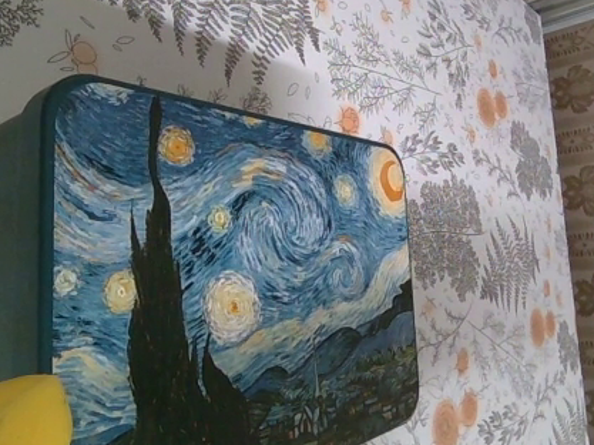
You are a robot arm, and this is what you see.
camera-to-Starry Night box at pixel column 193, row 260 distance = 6.8 inches
required lateral move for the Starry Night box = left
